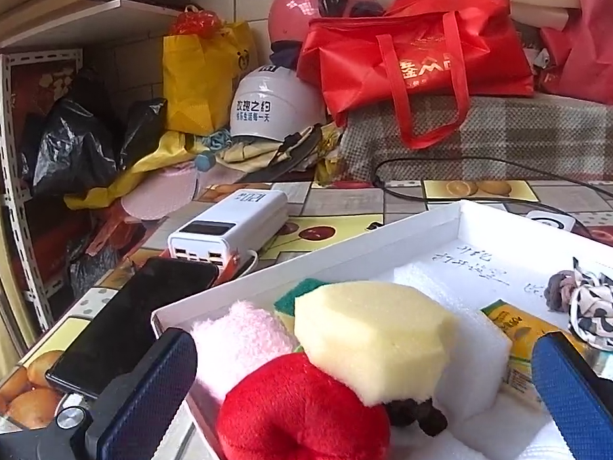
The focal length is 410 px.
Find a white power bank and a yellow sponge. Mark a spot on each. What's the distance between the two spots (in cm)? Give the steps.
White power bank: pixel (232, 226), depth ≈ 35.8 cm
Yellow sponge: pixel (376, 338), depth ≈ 13.8 cm
Gap in the image plane ≈ 13.1 cm
Depth gap = 35.8 − 13.8 = 22.0 cm
Straight-line distance = √(gap in the image plane² + depth gap²) = √(13.1² + 22.0²) = 25.6 cm
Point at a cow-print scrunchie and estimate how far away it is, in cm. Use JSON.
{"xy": [609, 305], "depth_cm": 17.8}
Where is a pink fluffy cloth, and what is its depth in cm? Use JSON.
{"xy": [238, 338], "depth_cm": 19.4}
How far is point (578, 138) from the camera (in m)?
0.644
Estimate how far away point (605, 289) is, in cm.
18.9
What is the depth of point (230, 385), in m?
0.176
